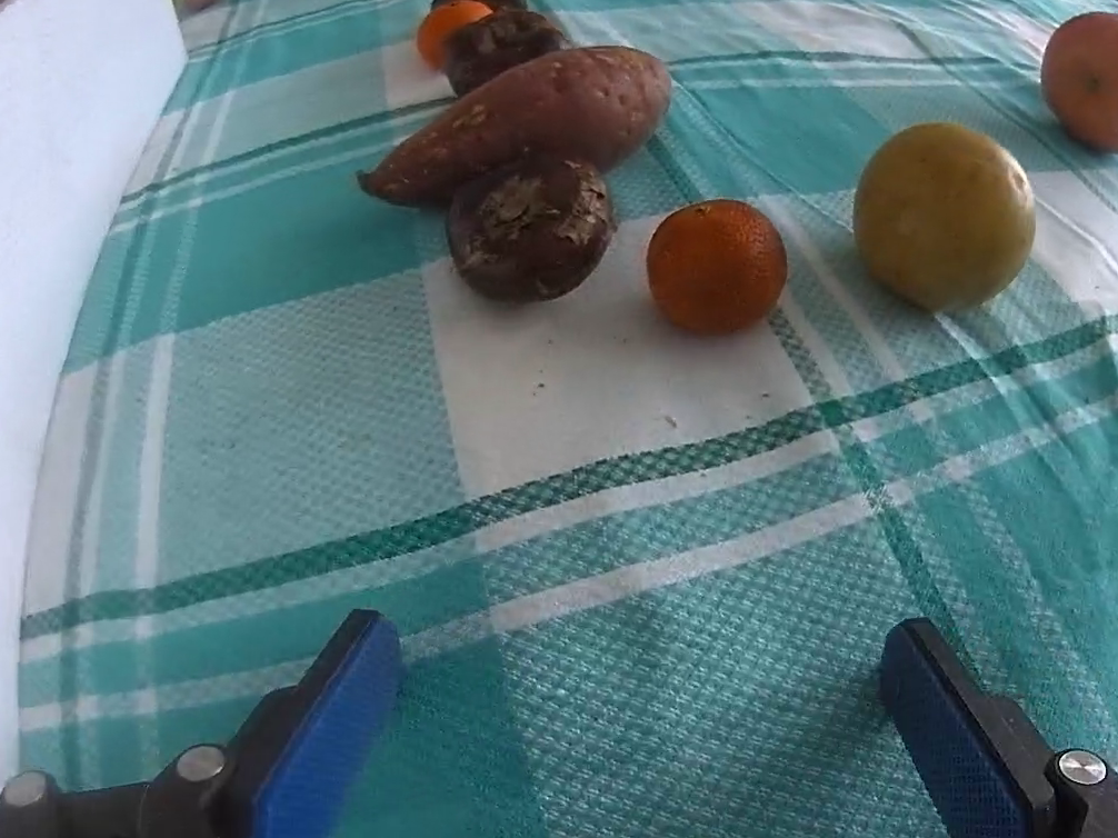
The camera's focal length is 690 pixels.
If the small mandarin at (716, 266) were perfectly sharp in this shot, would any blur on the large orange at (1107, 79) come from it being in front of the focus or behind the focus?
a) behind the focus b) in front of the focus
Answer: a
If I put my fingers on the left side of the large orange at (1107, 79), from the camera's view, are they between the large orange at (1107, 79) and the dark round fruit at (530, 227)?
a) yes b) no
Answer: a
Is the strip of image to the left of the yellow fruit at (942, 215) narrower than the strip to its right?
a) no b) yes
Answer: a
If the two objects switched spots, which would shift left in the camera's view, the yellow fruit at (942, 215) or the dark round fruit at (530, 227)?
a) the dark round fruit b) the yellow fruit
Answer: b
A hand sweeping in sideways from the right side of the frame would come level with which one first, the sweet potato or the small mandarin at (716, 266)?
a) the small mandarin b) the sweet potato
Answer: a
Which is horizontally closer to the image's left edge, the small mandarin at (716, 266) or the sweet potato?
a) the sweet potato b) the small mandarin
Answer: a
